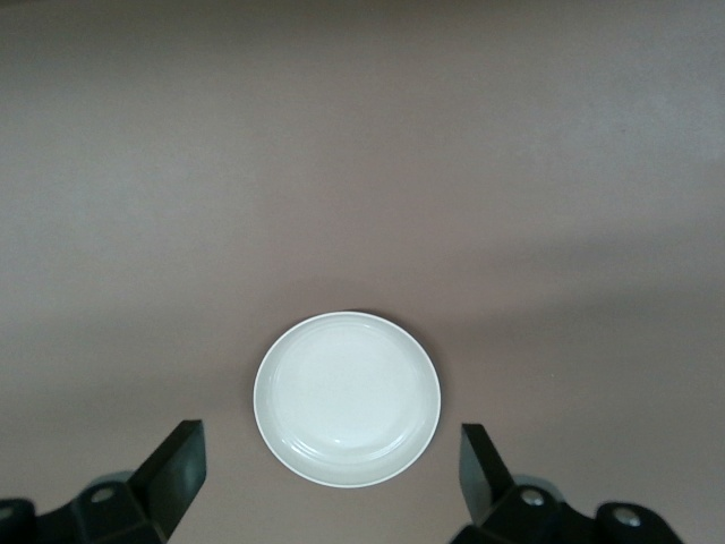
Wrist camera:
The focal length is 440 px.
Judging by eye, the spot at (607, 47) is 42.4cm from the camera.
The spot at (66, 346) sits 48.3cm from the camera.
The scene depth at the spot at (286, 392) is 47.7cm.
The distance of the spot at (543, 90) from the spot at (3, 290) is about 60.6cm.
The z-distance from the camera to the spot at (535, 169) is 44.3cm.
Straight-line distance, the spot at (607, 47) to the spot at (402, 67): 20.1cm.
